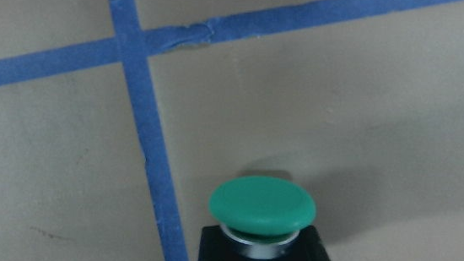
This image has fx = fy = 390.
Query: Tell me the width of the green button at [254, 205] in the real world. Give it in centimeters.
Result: 4.1 cm
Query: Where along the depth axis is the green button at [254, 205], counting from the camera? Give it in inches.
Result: 5.9 in
